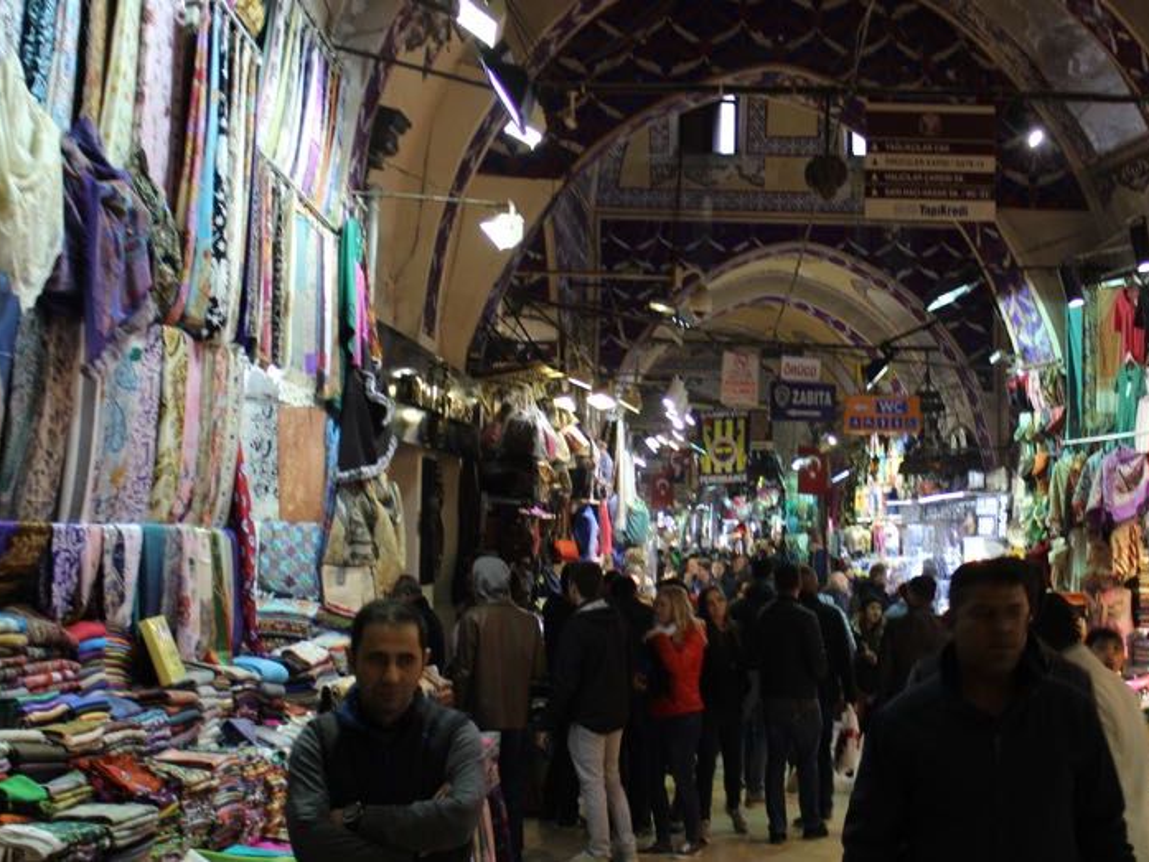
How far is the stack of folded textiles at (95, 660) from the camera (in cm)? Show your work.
Opposite edges: (95, 621), (95, 690)
True size ≈ 19.5 cm
Apparent size = 690 - 621 = 69 px
Focal length ≈ 1390 px
Distance = focal length × true size / apparent size = 1390 × 19.5 / 69 = 392.8 cm
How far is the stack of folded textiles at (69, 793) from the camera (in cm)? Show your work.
Opposite edges: (44, 806), (94, 787)
True size ≈ 12.1 cm
Apparent size = √((94 - 44)² + (806 - 787)²) = 53 px
Distance = focal length × true size / apparent size = 1390 × 12.1 / 53 = 317.3 cm
